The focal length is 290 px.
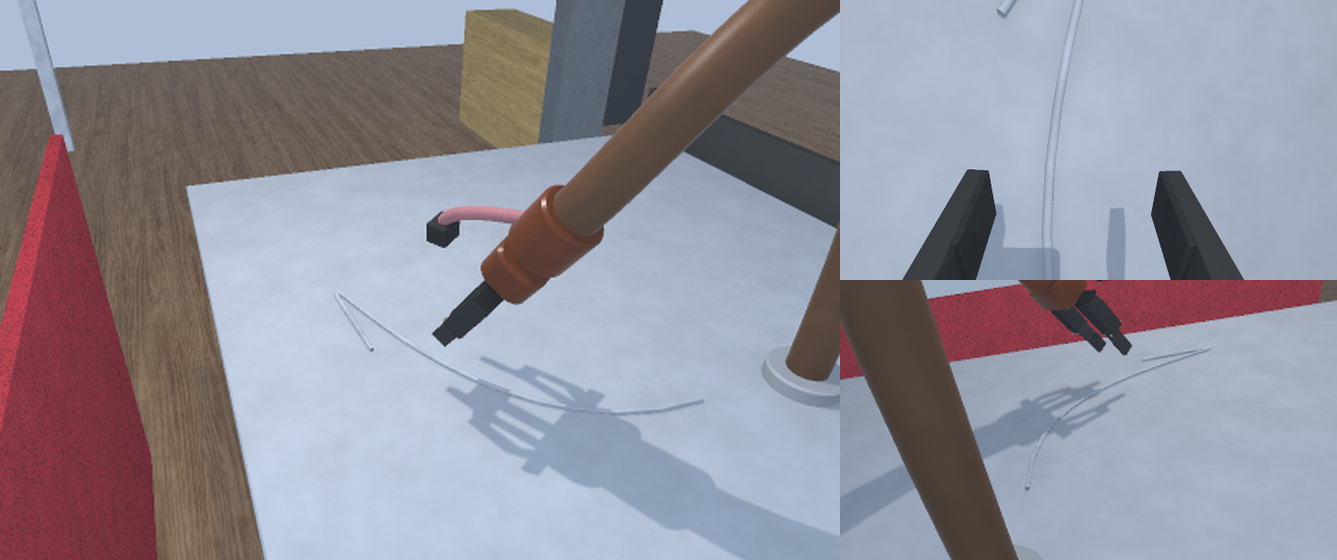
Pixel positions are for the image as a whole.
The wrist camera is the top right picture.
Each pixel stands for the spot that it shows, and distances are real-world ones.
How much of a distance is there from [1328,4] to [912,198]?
0.989ft

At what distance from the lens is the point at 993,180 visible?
16.7 cm

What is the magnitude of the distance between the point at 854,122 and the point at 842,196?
0.133ft

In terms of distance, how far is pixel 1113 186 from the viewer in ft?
0.594

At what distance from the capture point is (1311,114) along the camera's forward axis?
210 millimetres

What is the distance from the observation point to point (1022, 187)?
6.71 inches

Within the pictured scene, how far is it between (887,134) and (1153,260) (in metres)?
0.171

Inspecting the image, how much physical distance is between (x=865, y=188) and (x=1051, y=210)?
102 mm

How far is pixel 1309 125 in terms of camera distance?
8.25 inches

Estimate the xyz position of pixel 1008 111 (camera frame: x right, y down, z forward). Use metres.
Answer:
(-0.047, -0.016, 0.171)

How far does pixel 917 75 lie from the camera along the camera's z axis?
0.162 m

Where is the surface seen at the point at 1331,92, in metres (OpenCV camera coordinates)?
(0.167, -0.033, 0.214)

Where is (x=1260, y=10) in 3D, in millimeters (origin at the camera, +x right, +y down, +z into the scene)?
(116, -88, 207)

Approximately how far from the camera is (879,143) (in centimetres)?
15.6

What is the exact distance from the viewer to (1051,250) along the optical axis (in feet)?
0.550

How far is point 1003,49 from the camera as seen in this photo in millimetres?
172

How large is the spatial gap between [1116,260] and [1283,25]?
0.193 metres
